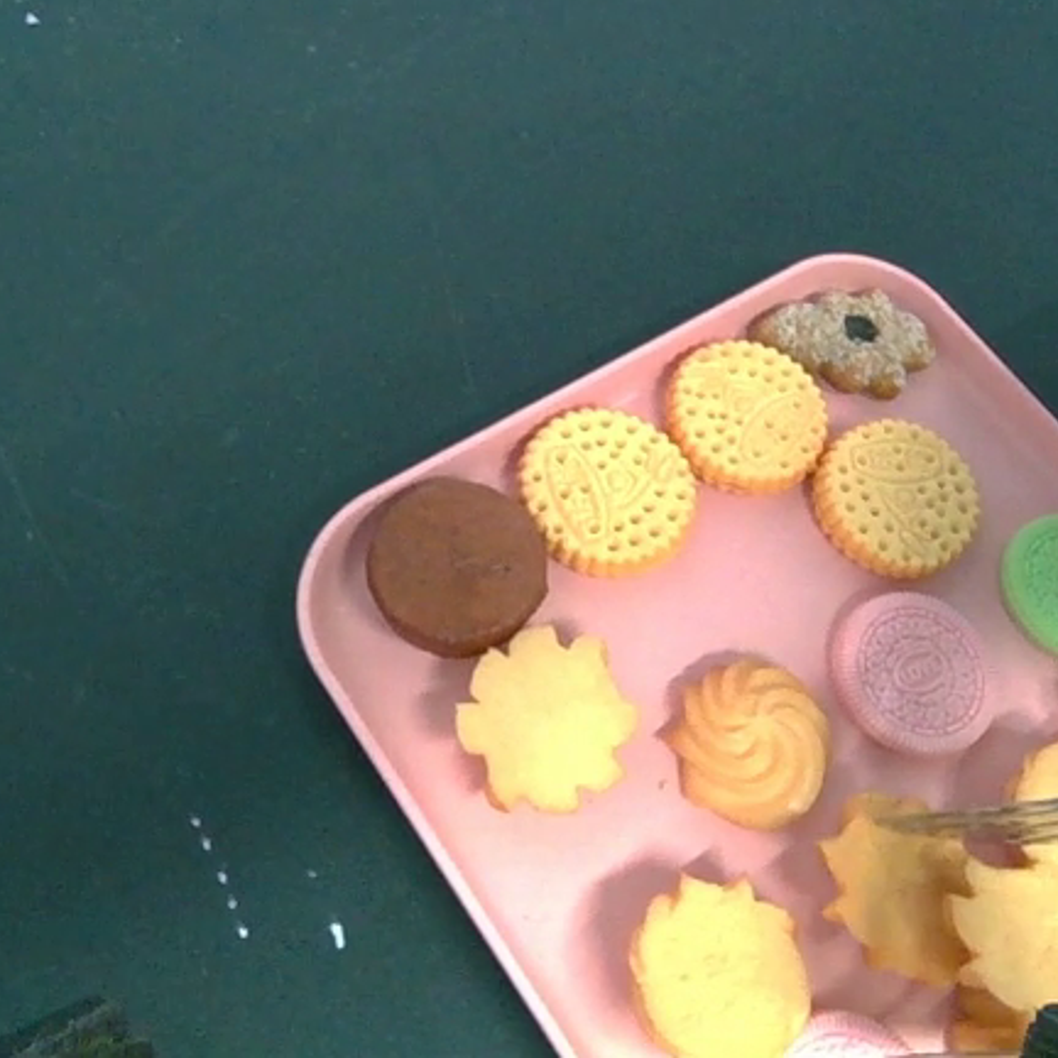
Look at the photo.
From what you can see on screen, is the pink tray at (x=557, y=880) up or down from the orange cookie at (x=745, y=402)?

down

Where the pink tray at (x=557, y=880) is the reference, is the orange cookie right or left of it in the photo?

right

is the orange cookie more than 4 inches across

no

